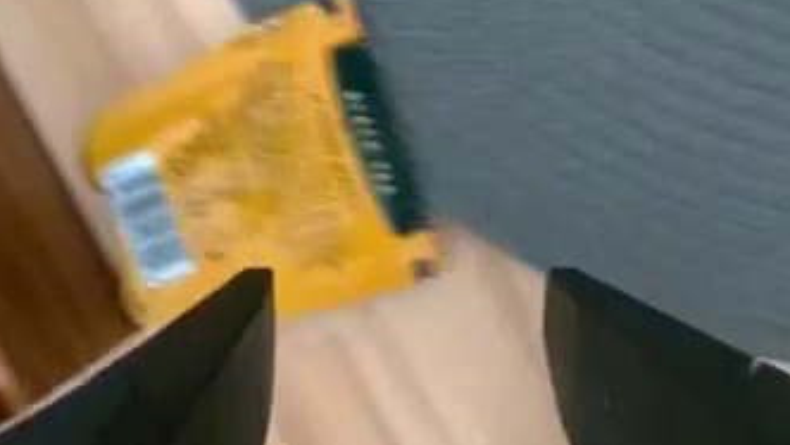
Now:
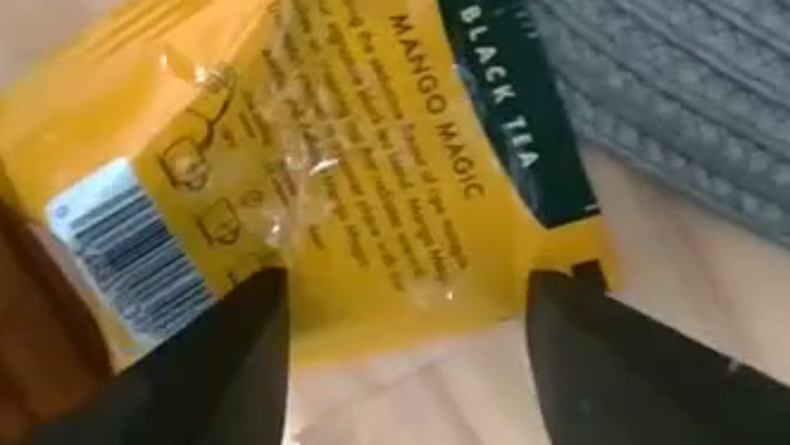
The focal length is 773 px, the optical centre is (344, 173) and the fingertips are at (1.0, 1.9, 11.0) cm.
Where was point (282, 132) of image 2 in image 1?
[242, 155]
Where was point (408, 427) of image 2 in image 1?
[320, 381]
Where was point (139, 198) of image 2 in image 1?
[152, 175]
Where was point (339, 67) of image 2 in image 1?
[277, 121]
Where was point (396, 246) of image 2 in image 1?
[305, 239]
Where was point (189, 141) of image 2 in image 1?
[188, 152]
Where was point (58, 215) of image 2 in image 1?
[108, 178]
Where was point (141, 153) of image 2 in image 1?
[160, 155]
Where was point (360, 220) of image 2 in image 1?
[284, 218]
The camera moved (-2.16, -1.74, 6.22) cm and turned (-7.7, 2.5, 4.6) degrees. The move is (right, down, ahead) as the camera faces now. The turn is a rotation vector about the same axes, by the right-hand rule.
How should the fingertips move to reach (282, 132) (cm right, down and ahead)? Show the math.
Same point in image 1: (242, 155)
Lens distortion: small
Without the rotation = (242, 155) rotated by (7.7, -2.5, -4.6) degrees = (201, 60)
Shift in x = 201 − 282 = -81 px
Pixels from centre = 201 − 344 = -143 px
Depth = (focal length × move right − pixels from centre × move ahead) / shift = (773 × (-2.16) − (-143) × 6.22) / (-81) = (-1669.68 − (-889.46)) / (-81) = -780.22 / (-81) = 9.6 cm
Right of the camera = (x − centre x) × depth / focal length = (282 − 344) × 9.6 / 773 = -0.8 cm
Down from the camera = (y − centre y) × depth / focal length = (132 − 173) × 9.6 / 773 = -0.5 cm
From the fingertips = (right, down, depth) − fingertips = (-0.8, -0.5, 9.6) − (1.0, 1.9, 11.0) = (-1.8, -2.4, -1.4) cm
Is that point where the fingertips would close? no
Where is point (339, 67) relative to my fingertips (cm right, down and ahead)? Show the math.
Same point in image 1: (277, 121)
Lens distortion: small
Without the rotation = (277, 121) rotated by (7.7, -2.5, -4.6) degrees = (233, 22)
Shift in x = 233 − 339 = -106 px
Pixels from centre = 233 − 344 = -111 px
Depth = (focal length × move right − pixels from centre × move ahead) / shift = (773 × (-2.16) − (-111) × 6.22) / (-106) = (-1669.68 − (-690.42)) / (-106) = -979.26 / (-106) = 9.2 cm
Right of the camera = (x − centre x) × depth / focal length = (339 − 344) × 9.2 / 773 = -0.1 cm
Down from the camera = (y − centre y) × depth / focal length = (67 − 173) × 9.2 / 773 = -1.3 cm
From the fingertips = (right, down, depth) − fingertips = (-0.1, -1.3, 9.2) − (1.0, 1.9, 11.0) = (-1.1, -3.2, -1.8) cm
Is that point where the fingertips would close? no
